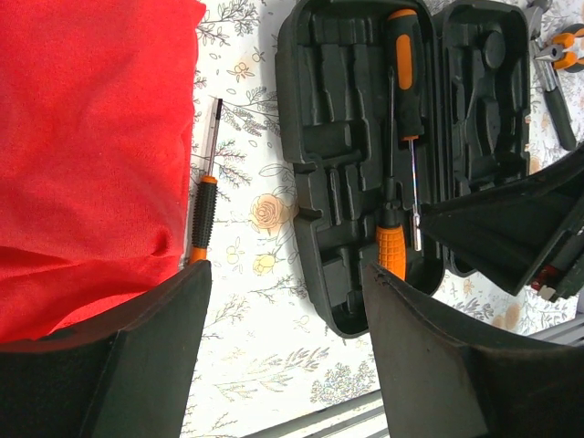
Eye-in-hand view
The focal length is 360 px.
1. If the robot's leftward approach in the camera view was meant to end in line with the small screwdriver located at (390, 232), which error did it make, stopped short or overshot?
overshot
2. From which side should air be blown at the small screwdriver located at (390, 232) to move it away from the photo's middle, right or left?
left
